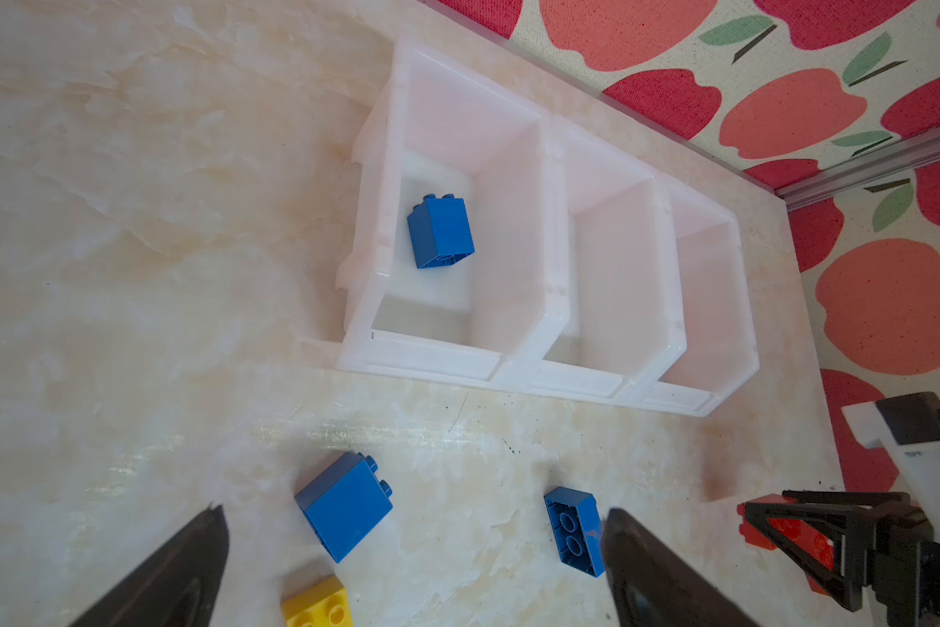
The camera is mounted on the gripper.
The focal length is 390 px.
In the wrist camera, up or down from the end effector centerline, how far is the yellow lego seen at (319, 618)? Measure in m.
Down by 0.139 m.
does the gripper need to shift left to line up with the blue lego seen at (346, 499)
Yes.
Tool tip moves 0.2 m along its heading. Still short of the blue lego seen at (346, 499) afterwards?
No.
The blue brick seen at (573, 511): left or right of the hand?
Right.
Sideways distance, fingertips to the yellow lego seen at (319, 618)? Measure in m.
Left by 0.048 m.
